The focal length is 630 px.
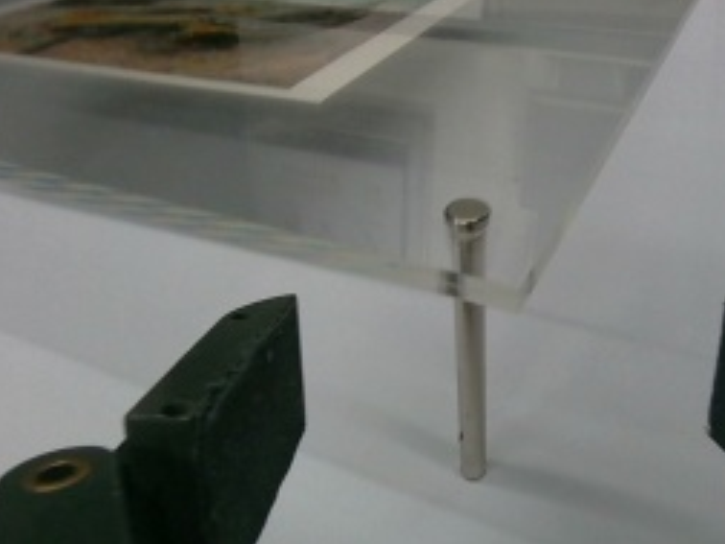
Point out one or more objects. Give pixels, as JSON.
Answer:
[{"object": "pin", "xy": [467, 366]}]

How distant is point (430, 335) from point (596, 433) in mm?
52

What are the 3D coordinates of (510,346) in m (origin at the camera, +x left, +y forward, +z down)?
(-0.040, 0.162, 0.020)

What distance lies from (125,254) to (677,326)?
17.7 centimetres

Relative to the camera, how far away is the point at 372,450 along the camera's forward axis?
0.503ft

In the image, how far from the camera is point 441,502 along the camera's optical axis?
0.460ft

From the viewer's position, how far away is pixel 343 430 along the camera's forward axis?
0.159 metres

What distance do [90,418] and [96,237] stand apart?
3.02 inches

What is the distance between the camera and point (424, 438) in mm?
152

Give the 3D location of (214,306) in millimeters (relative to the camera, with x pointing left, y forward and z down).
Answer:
(44, 199, 11)

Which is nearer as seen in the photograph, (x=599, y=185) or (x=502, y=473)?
(x=502, y=473)

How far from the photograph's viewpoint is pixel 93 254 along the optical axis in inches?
9.02

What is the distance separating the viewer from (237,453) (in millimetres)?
73

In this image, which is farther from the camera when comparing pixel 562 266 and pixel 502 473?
pixel 562 266

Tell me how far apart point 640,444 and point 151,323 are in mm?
144

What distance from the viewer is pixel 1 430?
7.36 inches

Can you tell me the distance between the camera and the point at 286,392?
0.090 m

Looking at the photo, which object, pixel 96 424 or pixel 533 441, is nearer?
pixel 533 441
